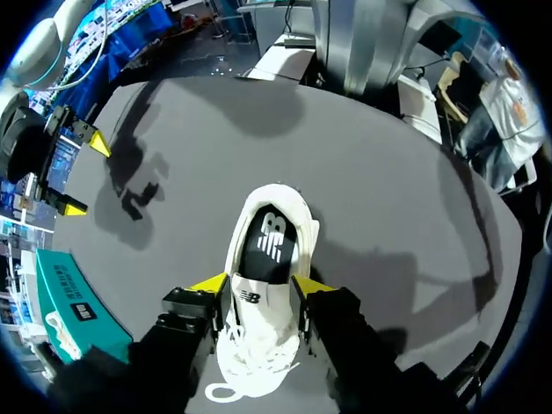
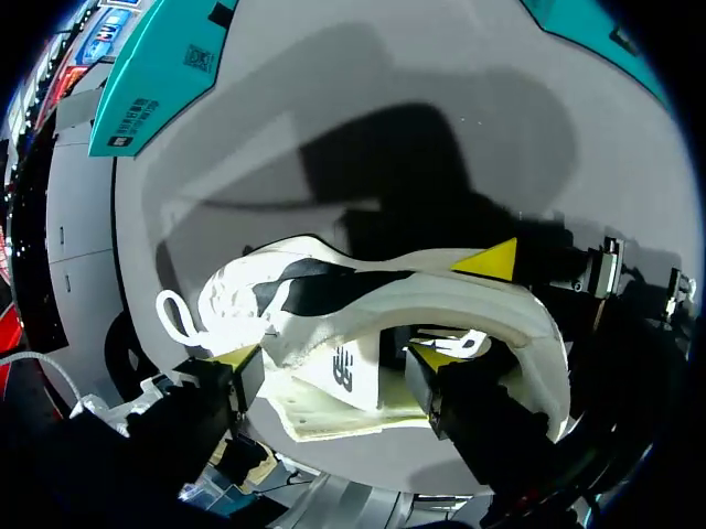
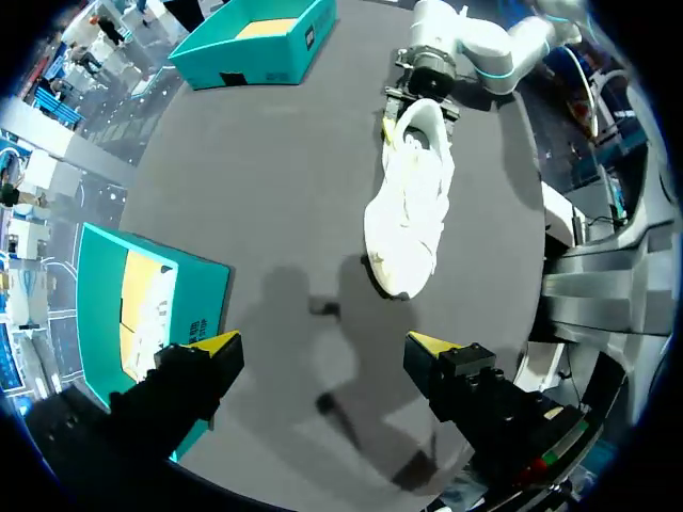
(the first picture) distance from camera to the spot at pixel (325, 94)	0.298 m
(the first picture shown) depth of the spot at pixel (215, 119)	0.308 m
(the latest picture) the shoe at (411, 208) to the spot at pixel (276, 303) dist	0.241 m
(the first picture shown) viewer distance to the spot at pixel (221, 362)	0.160 m
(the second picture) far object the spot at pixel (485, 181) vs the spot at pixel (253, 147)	The spot at pixel (253, 147)
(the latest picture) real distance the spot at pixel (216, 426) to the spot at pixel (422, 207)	0.552 m
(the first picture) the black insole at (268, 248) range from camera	0.212 m
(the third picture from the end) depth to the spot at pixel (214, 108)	0.316 m
